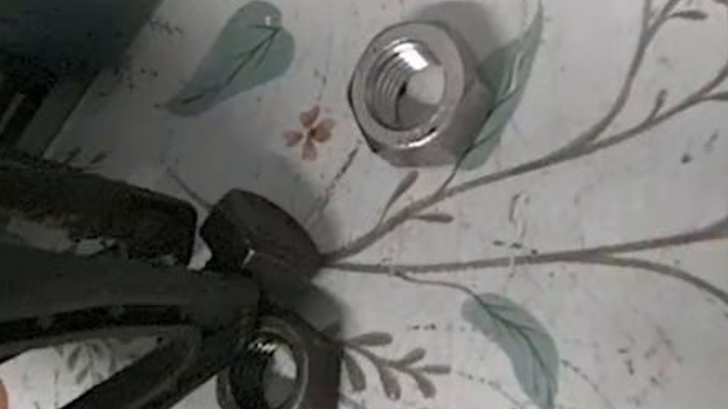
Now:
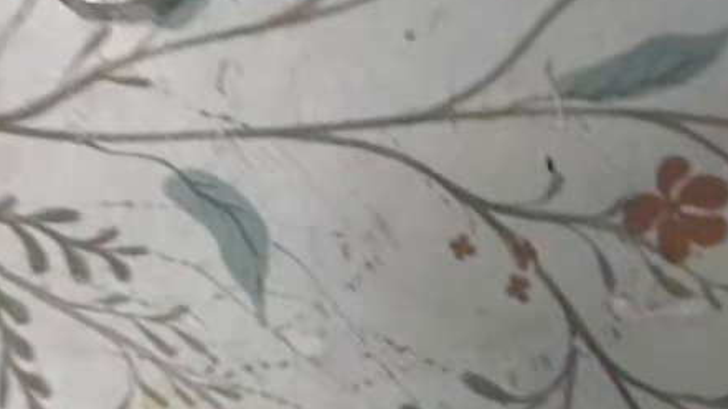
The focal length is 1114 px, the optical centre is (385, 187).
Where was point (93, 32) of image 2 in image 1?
[403, 177]
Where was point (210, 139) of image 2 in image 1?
[504, 265]
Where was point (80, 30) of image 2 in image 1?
[392, 176]
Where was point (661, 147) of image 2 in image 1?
out of view
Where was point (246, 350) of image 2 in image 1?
out of view
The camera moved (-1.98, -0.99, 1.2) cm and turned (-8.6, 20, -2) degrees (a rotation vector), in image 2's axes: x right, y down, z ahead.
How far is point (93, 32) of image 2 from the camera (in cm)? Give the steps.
In image 1: (403, 177)
Lens distortion: small, but non-square pixels can throw off triangulation
Estimated depth ≈ 19.1 cm
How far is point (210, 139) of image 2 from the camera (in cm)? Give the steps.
In image 1: (504, 265)
Lens distortion: small
Without the rotation = (504, 265) rotated by (8.6, -20, 2) degrees = (109, 93)
Shift in x = 109 - 210 = -101 px
Pixels from centre = 109 - 385 = -276 px
Depth = (focal length × move right - pixels from centre × move ahead) / shift = (1114 × (-1.98) - (-276) × 1.2) / (-101) = (-2205.72 - (-331.2)) / (-101) = -1874.52 / (-101) = 18.6 cm
